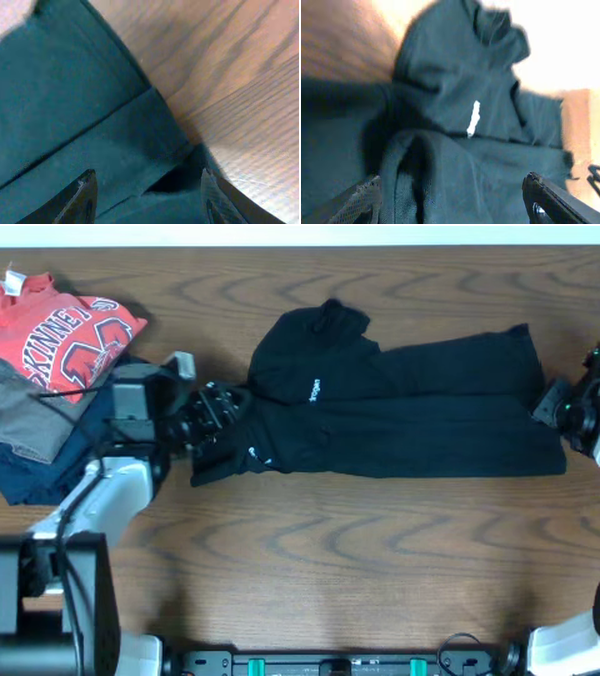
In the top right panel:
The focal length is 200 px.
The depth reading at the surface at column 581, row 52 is 61 cm.
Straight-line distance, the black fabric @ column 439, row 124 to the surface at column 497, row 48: 18 cm.
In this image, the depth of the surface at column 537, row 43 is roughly 46 cm.
